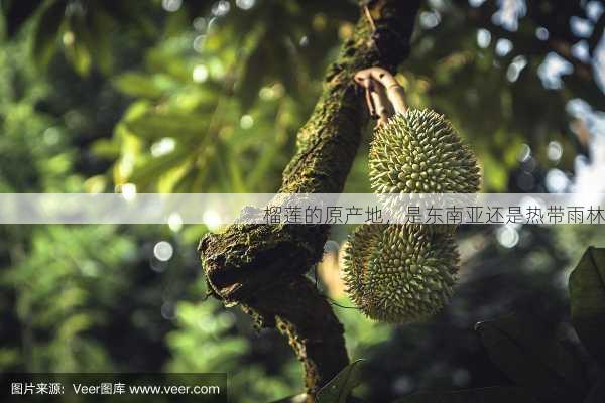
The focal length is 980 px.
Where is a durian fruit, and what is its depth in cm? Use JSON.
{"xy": [399, 271], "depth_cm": 128.4}
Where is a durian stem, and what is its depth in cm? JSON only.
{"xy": [382, 93], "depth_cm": 131.7}
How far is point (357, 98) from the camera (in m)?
1.342
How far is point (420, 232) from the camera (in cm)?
128.3
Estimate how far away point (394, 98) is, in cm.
129.1
